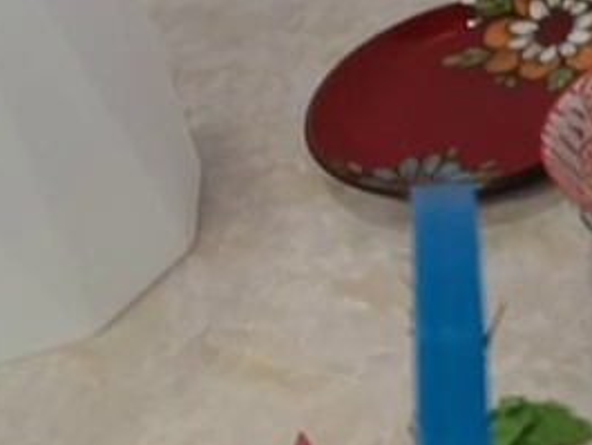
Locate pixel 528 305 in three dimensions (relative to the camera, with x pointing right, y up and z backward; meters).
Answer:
(0.088, -0.031, -0.427)

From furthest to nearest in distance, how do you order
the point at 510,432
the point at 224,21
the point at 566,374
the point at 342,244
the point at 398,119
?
the point at 224,21, the point at 398,119, the point at 342,244, the point at 566,374, the point at 510,432

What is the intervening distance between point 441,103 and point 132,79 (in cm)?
14.8

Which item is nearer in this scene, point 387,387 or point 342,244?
point 387,387

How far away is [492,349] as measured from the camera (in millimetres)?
415

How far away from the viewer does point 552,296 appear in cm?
42.5

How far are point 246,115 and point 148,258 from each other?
0.420ft

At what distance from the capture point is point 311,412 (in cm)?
42.3

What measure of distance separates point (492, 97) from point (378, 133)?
56mm

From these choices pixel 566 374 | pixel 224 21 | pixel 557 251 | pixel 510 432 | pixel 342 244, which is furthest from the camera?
pixel 224 21

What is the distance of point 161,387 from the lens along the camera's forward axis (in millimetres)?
463

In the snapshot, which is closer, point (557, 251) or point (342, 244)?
point (557, 251)

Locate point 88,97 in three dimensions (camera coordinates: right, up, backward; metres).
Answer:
(-0.083, 0.050, -0.457)

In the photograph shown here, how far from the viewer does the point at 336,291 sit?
472 mm

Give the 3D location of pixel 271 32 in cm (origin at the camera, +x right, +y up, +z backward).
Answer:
(-1.5, 11.2, -67.2)

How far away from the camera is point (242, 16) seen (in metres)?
0.703

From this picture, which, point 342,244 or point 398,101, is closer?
point 342,244

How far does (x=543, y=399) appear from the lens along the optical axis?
1.272ft

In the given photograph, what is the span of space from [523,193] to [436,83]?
9.9cm

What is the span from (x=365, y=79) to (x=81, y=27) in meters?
0.166

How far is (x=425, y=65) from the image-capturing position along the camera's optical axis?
0.568 metres

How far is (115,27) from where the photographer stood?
467 mm

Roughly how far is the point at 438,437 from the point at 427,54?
470mm
